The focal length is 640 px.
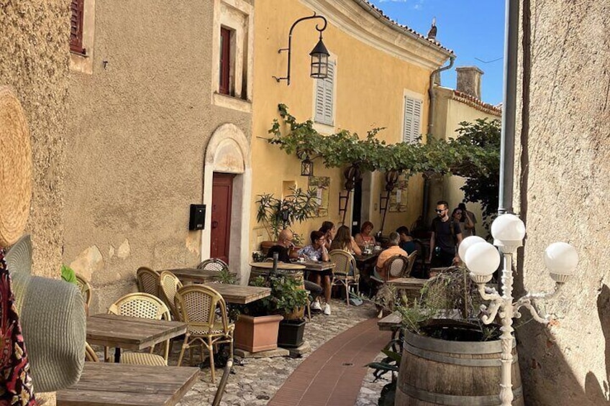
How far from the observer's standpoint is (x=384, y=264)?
34.1 ft

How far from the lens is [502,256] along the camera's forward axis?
4520mm

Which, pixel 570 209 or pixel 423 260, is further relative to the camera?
pixel 423 260

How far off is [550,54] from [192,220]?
573 cm

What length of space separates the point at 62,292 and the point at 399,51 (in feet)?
49.4

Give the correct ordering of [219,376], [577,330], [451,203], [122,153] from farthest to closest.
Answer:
[451,203] > [122,153] > [219,376] > [577,330]

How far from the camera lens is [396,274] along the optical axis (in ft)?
34.0

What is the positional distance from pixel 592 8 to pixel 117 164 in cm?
521

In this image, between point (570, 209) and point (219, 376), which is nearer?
point (570, 209)

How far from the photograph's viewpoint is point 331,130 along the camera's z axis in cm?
1269

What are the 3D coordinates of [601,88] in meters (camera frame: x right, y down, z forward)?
(1.66, -0.64, 3.58)

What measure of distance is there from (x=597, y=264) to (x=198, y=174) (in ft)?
20.3

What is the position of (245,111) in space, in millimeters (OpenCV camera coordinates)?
(-912, -1414, 9852)

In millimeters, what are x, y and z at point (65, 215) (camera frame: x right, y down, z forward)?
(-2392, 129, 6395)

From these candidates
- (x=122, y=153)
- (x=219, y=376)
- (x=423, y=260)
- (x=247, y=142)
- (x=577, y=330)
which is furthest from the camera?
(x=423, y=260)

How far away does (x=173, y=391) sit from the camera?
292cm

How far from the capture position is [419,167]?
1298 cm

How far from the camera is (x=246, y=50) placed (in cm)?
985

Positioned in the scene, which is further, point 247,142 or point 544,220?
point 247,142

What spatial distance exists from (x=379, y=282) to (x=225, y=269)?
3.26 meters

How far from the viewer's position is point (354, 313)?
33.1ft

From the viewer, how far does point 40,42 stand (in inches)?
66.2

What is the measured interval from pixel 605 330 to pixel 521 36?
195 centimetres
